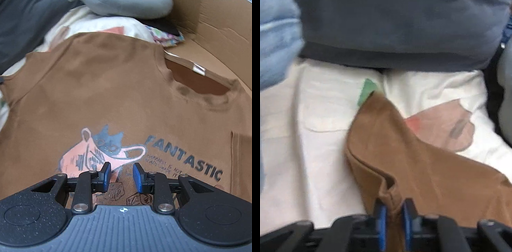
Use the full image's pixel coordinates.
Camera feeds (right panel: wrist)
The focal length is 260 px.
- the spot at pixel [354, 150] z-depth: 0.220 meters
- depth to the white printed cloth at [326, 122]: 0.235 meters
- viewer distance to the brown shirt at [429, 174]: 0.253 meters
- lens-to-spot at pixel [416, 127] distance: 0.324 meters
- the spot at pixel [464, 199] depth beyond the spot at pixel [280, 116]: 0.055 meters
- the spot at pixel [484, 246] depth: 0.078 meters
